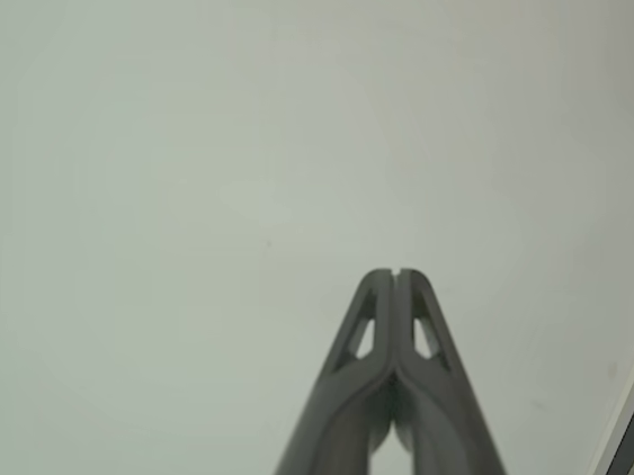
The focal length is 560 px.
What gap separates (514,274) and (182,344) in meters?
0.460

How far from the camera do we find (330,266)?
70.8 centimetres

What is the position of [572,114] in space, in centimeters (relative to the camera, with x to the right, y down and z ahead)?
(28.5, -14.0, 58.4)

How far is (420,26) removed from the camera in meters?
0.559

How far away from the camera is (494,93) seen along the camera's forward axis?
0.583 m

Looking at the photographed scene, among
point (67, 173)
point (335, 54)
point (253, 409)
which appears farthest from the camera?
point (253, 409)

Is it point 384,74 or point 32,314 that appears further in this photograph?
point 32,314

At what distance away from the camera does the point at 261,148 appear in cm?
64.0

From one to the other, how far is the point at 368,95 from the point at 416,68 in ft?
0.191

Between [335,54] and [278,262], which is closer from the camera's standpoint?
[335,54]

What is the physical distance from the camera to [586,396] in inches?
30.75

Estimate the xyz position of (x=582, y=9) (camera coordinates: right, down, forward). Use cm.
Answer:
(27.1, -23.5, 53.2)

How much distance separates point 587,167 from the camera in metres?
0.610

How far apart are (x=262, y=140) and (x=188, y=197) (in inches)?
4.60

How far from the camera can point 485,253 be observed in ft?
2.225

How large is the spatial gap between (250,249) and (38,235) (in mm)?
253

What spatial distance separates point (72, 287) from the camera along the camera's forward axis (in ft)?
2.468

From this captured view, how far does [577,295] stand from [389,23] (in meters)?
0.427

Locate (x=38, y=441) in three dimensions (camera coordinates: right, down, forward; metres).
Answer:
(-0.421, 0.313, 0.894)

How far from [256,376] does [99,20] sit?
488mm

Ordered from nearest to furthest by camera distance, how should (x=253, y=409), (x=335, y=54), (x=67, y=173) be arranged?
(x=335, y=54)
(x=67, y=173)
(x=253, y=409)

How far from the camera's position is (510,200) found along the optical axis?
0.641m
